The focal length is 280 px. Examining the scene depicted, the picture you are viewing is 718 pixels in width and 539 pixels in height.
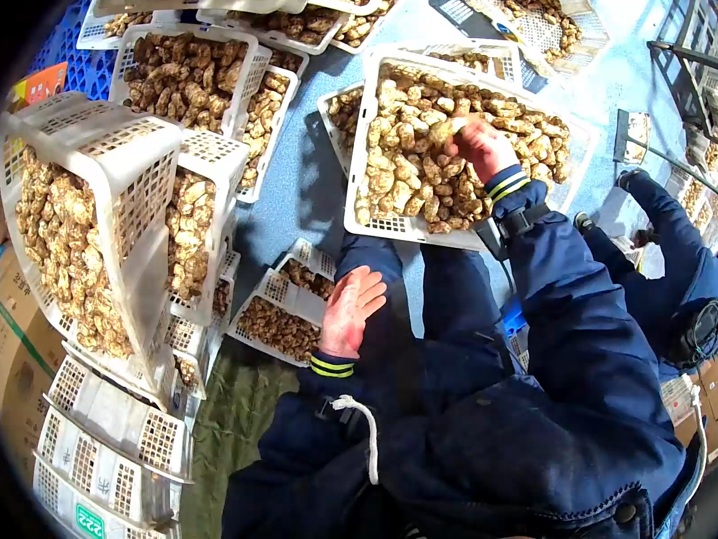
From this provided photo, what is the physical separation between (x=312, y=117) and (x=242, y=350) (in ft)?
4.09

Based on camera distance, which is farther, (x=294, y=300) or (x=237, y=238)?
(x=237, y=238)

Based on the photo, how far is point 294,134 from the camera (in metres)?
0.85

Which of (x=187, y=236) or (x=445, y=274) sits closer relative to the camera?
(x=187, y=236)

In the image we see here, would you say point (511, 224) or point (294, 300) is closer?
point (511, 224)

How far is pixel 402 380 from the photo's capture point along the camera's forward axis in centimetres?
39.0

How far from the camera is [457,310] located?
551 mm

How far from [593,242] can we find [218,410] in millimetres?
1923

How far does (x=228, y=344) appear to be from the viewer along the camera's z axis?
1341mm

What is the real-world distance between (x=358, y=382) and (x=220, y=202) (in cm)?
31.1

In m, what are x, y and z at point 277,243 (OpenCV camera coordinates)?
(-0.353, -0.110, 1.148)

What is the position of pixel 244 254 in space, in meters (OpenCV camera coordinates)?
(-0.533, -0.067, 1.207)

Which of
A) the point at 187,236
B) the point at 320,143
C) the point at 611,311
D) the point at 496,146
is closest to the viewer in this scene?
the point at 611,311

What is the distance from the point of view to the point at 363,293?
446 millimetres

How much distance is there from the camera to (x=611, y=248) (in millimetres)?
813

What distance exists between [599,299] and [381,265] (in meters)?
0.49

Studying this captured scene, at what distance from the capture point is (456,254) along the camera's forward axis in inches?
27.14

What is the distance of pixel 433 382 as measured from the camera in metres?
0.38

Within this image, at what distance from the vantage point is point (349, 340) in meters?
0.39

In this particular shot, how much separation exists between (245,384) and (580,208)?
1.92 m

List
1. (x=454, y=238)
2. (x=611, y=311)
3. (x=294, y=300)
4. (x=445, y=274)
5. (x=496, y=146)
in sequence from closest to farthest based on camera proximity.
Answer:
(x=611, y=311) < (x=496, y=146) < (x=454, y=238) < (x=445, y=274) < (x=294, y=300)

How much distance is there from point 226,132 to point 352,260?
1.359 feet

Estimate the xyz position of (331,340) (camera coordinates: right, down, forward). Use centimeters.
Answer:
(-3.9, 9.8, 37.4)
